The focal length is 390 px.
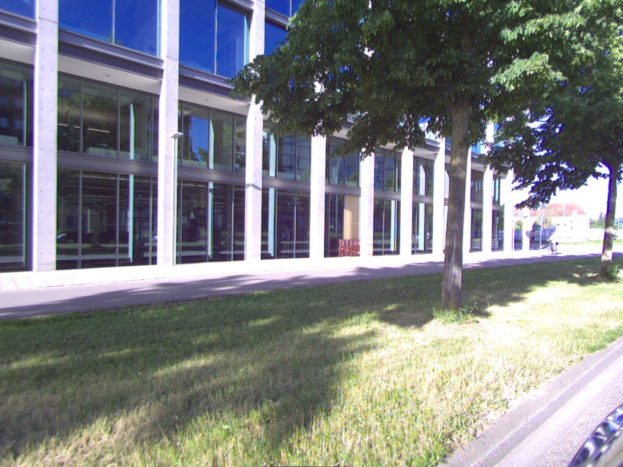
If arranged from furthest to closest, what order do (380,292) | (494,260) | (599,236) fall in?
(599,236) > (494,260) > (380,292)

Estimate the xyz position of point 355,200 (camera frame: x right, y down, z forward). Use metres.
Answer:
(2.66, -1.91, 23.39)

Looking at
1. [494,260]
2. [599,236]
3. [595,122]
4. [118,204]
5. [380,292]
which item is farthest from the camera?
[599,236]

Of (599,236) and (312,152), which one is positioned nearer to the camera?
(312,152)

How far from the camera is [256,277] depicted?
11374 millimetres

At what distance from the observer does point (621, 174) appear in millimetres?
13044

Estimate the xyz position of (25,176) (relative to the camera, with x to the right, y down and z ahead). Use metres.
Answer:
(-9.56, -1.82, 12.72)

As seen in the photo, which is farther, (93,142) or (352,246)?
(93,142)

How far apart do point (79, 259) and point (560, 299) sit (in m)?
16.2

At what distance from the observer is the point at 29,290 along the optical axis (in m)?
8.46

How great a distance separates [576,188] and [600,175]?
136 cm

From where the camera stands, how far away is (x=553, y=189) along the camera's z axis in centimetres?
1409

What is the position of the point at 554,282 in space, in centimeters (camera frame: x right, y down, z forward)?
(704, 136, 1134)

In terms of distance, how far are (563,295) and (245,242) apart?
11545 millimetres

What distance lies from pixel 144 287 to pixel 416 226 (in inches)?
858

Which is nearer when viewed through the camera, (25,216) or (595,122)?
(595,122)

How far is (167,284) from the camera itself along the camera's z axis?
9815 mm

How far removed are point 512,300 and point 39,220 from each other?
41.9 ft

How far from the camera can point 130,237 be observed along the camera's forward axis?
657 inches

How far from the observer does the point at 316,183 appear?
18.8 meters

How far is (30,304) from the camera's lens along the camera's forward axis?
7.11m

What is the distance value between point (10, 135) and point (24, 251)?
12.3ft

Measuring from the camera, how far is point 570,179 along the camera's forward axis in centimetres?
1510
